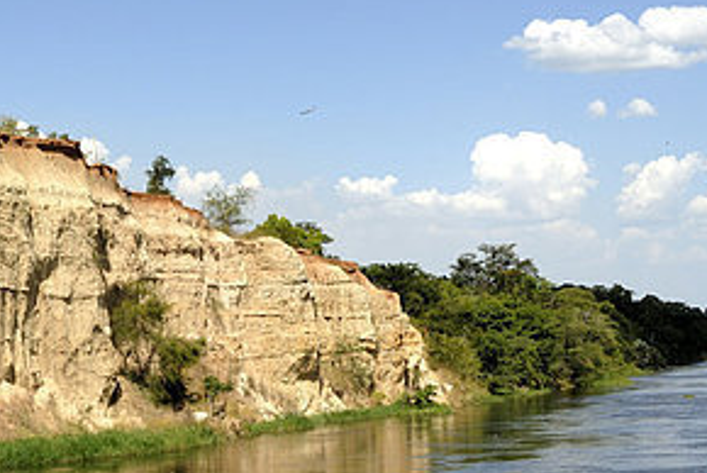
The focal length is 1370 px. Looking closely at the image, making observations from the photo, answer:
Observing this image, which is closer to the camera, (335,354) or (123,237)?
(123,237)

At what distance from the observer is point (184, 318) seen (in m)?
52.1

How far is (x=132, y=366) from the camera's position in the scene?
4721 centimetres

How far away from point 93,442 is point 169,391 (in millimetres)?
9183

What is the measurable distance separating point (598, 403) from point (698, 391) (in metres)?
12.0

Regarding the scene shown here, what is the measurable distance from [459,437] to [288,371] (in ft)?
47.9

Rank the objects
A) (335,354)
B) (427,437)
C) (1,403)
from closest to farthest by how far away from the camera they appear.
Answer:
(1,403)
(427,437)
(335,354)

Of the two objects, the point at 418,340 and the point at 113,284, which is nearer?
the point at 113,284

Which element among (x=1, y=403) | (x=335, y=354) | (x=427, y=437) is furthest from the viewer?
(x=335, y=354)

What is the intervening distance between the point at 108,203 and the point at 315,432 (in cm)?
1111

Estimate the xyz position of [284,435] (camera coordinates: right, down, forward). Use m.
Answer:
(-2.45, 6.96, 48.28)

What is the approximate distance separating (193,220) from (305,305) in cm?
720

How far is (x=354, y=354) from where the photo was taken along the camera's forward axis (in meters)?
65.0

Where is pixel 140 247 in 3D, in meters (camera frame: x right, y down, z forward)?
(-7.81, 0.41, 49.91)

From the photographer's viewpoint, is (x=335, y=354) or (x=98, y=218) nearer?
(x=98, y=218)

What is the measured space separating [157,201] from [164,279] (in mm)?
3865

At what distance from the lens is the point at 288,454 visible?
3877 centimetres

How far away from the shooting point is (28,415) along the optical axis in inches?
1524

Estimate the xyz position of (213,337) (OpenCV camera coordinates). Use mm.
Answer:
(-5462, 3947, 53340)

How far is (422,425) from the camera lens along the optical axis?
54067 millimetres

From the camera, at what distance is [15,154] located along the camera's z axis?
143ft

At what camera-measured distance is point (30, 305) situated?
1652 inches

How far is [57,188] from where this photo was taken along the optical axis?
4433 centimetres
